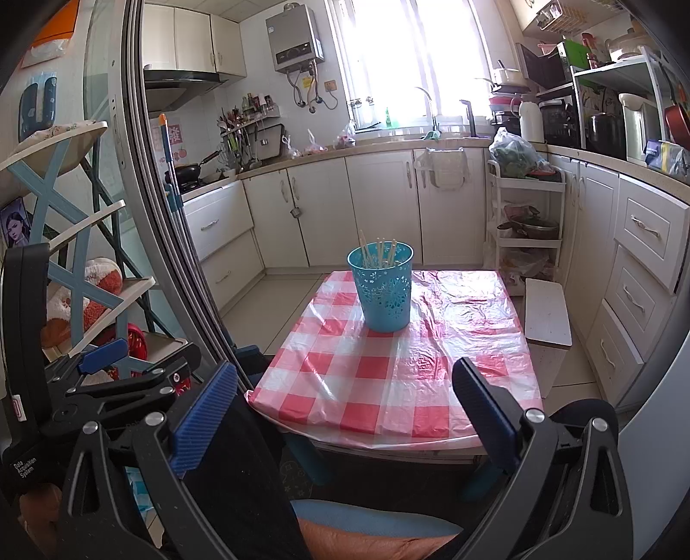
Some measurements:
What depth does the camera see the spot at x=237, y=267 at (feet)? A rough figure will do. Tell me briefly.
Somewhere near 5 ft.
I'd like to know which is nearer the camera: the spot at x=278, y=127 or the spot at x=499, y=309. Tell me briefly.
The spot at x=499, y=309, by the look of it.
Tell me if the spot at x=149, y=227 is nearer to the camera than 2.3 ft.
yes
Quick one: depth of the spot at x=365, y=429 (feet)? A rough figure will do. Tell me briefly.
Depth: 1 ft.
Estimate the camera's range to the spot at x=230, y=78. I need it in feet. A rough figure will do. Tell me briefly.
5 ft.
What is the true 3D distance from the spot at x=230, y=78 to the spot at x=237, y=267 (feet)? A rough figure will do. Answer in a sentence.
They're about 5 ft apart.
Let me know the depth of the spot at x=187, y=162. I need it in feet. A rough figure will do. Tell me briefly.
Looks like 5 ft.
What is the Euclidean distance between the spot at x=278, y=127 and the spot at x=499, y=309 (feet)? A rough figure will do. Tell me briefly.
Around 6 ft.
